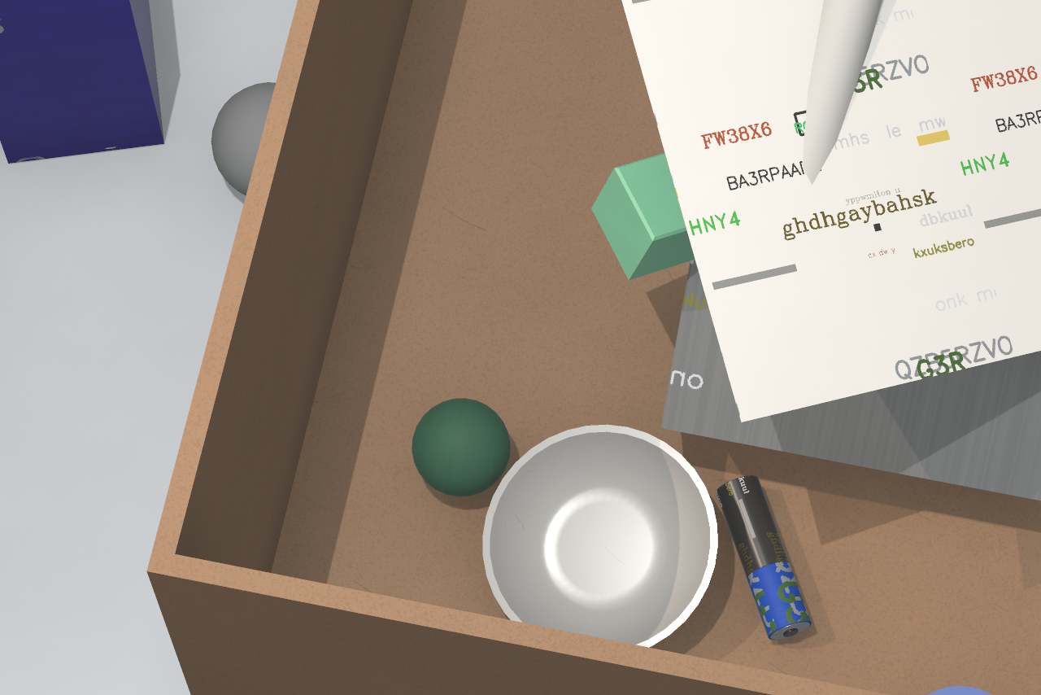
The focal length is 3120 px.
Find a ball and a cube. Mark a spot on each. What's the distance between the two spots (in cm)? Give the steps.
Ball: pixel (461, 447), depth ≈ 124.1 cm
Cube: pixel (643, 217), depth ≈ 117.1 cm
Difference in the image plane ≈ 11.3 cm
Depth difference = 124.1 − 117.1 = 7.0 cm
Total distance = √(difference in the image plane² + depth difference²) = √(11.3² + 7.0²) = 13.3 cm
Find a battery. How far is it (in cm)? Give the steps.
Location: (763, 557)
Edge pixels: (734, 478), (791, 635)
Apparent size = √((791 − 734)² + (635 − 478)²) = 167 px
Physical size ≈ 6.7 cm
Depth = focal length × physical size ÷ apparent size = 3120 × 6.7 ÷ 167 = 125.2 cm
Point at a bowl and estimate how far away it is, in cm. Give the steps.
Location: (601, 536)
Edge pixels: (489, 507), (715, 552)
Apparent size = √((715 − 489)² + (552 − 507)²) = 230 px
Physical size ≈ 9.3 cm
Depth = focal length × physical size ÷ apparent size = 3120 × 9.3 ÷ 230 = 126.2 cm
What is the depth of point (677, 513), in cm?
125.1
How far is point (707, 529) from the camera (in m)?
1.235
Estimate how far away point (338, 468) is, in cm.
127.8
